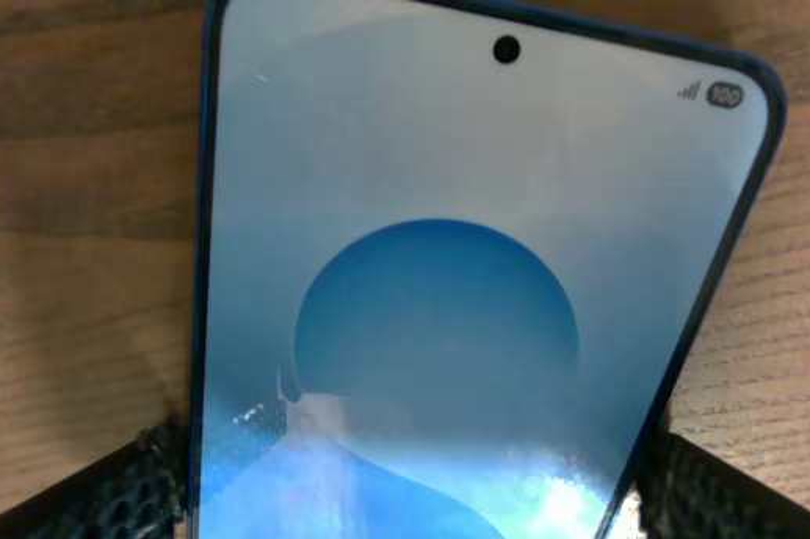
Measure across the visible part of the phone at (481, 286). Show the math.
Physical span ≈ 7.5 cm
Edge pixels: (198, 277), (711, 294)
Span in the image = √((711 - 198)² + (294 - 277)²) = 513 px
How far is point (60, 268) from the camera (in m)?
0.08
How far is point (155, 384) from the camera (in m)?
0.09
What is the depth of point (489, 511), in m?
0.09
